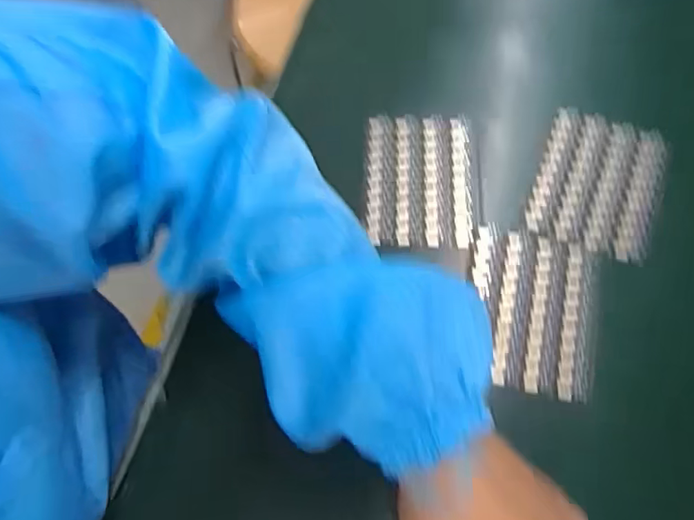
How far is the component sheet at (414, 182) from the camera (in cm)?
38.3
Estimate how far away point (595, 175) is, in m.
0.373
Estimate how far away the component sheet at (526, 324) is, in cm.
34.5
